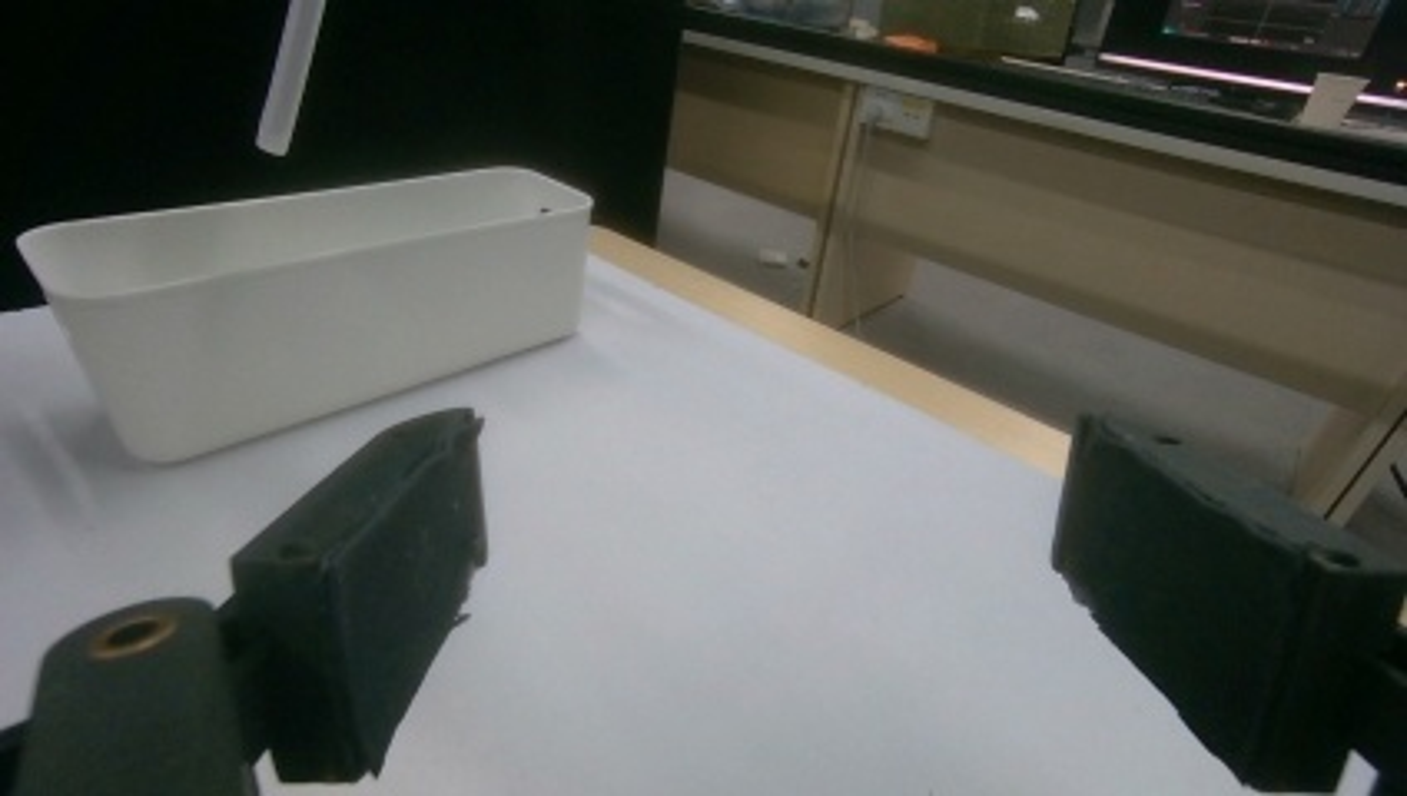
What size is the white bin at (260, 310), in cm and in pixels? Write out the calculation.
Real span ≈ 25.8 cm
Edge pixels: (74, 347), (580, 282)
Span in the image = √((580 − 74)² + (347 − 282)²) = 510 px
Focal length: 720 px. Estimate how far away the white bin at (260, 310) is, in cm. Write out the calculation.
Distance = focal length × real span / span in the image = 720 × 25.8 / 510 = 36.4 cm
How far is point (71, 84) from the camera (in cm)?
75.0
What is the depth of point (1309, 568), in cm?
6.0
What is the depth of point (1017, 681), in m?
0.291
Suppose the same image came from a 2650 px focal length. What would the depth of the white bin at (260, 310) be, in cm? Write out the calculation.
Distance = focal length × real span / span in the image = 2650 × 25.8 / 510 = 134.1 cm
